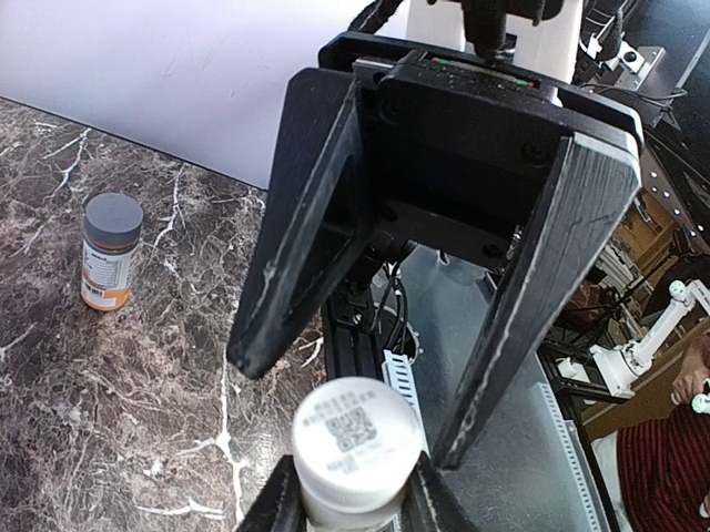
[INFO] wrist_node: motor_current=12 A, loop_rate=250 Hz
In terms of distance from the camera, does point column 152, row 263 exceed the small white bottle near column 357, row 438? yes
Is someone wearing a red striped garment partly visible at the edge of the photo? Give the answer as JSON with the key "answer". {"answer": "yes"}
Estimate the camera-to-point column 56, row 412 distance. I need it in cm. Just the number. 23.2
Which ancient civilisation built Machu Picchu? The Inca
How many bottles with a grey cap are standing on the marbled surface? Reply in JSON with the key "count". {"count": 1}
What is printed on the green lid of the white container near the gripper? The lid is white, with a square code on it.
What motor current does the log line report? The log line reports a motor current of 12 A.
